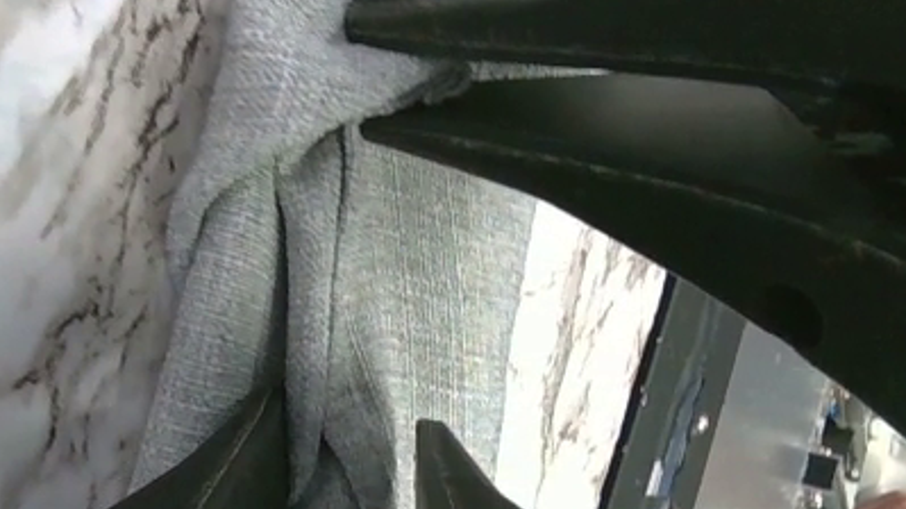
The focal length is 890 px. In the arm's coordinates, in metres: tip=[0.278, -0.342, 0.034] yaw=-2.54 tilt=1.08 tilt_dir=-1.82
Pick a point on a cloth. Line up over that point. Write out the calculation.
Cloth: at (350, 269)
Going straight down, the gripper lands at: (331, 436)
Error right in the picture ~ 0.010 m
Error up in the picture ~ 0.027 m
Picture right, in the arm's axes = (cos(yaw), sin(yaw)) = (cos(-2.54), sin(-2.54)) = (-0.824, -0.566)
Picture up, in the arm's axes = (-sin(yaw), cos(yaw)) = (0.566, -0.824)
Move = error right * picture right + error up * picture up = 0.010 * (-0.824, -0.566) + 0.027 * (0.566, -0.824) = (0.007, -0.028) m
Goal = tip + move = (0.278, -0.342) + (0.007, -0.028) = (0.285, -0.370) m
Length of the move = sqrt(0.007**2 + (-0.028)**2) = 0.029 m
Lined up to begin with (within 0.02 m)? 0.029 >= 0.02, so no
